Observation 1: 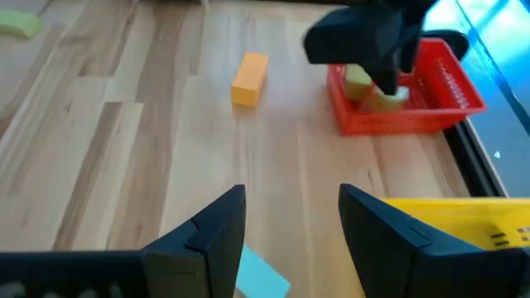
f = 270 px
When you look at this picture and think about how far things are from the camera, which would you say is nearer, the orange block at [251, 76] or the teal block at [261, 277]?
The teal block.
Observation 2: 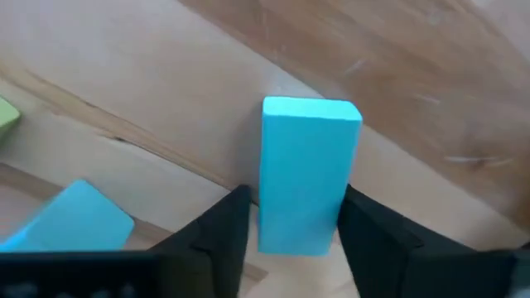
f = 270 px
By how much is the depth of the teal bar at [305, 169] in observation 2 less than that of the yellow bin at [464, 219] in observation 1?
0.166m.
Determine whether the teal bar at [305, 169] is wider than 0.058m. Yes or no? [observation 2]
No.
